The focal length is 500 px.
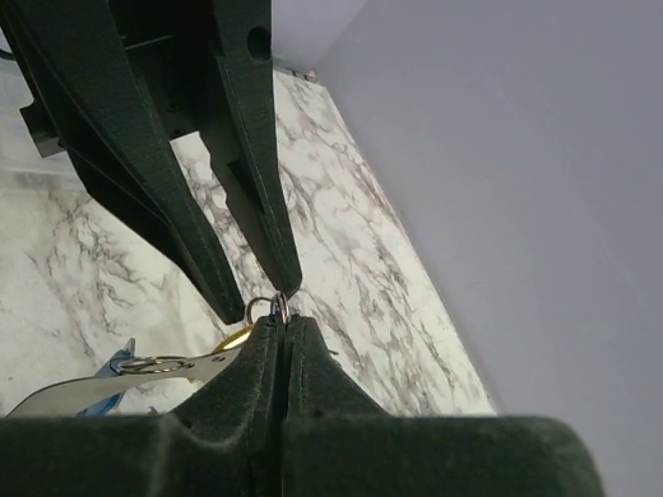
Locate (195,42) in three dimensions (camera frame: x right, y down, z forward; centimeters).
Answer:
(-4.2, -6.3, 15.3)

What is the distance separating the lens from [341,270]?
2.152ft

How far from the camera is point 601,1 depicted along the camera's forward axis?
2.081 ft

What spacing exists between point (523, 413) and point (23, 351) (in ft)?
2.052

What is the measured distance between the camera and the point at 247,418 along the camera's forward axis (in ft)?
0.240

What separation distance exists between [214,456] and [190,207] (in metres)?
0.113

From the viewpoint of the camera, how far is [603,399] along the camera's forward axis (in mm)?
632

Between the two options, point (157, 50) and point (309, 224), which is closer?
point (157, 50)

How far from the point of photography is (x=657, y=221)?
23.38 inches

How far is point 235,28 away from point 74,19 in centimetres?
4.1

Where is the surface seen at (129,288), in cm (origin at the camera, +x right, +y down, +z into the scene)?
(-18.0, 3.6, 43.8)

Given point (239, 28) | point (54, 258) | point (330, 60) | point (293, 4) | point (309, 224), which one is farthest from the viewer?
point (330, 60)

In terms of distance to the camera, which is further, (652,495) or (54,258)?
(652,495)

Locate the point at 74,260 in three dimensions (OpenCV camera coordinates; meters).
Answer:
(-0.220, 0.010, 0.418)

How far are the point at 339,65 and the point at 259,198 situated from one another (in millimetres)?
838

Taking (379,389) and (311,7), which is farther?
(311,7)

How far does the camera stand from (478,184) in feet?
2.455

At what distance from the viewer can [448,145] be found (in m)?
0.781

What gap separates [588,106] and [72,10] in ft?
2.191

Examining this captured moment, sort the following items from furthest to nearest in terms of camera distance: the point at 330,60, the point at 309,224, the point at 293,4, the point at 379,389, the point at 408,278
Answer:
the point at 330,60, the point at 293,4, the point at 408,278, the point at 309,224, the point at 379,389

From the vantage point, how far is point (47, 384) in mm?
351

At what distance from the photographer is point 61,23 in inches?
4.44

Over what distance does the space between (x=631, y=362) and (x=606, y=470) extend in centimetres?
14.4
